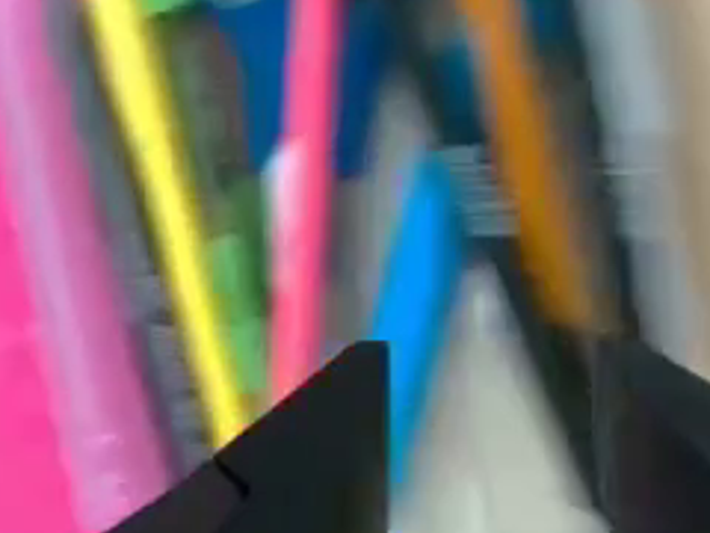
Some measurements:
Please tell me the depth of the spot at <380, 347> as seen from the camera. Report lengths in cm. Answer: approximately 10.5 cm
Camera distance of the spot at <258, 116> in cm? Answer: approximately 20.5 cm
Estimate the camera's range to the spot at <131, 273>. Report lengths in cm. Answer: approximately 21.5 cm
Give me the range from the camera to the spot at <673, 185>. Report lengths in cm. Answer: approximately 18.3 cm
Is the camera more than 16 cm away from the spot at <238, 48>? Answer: yes
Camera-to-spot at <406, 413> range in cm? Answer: approximately 20.0 cm
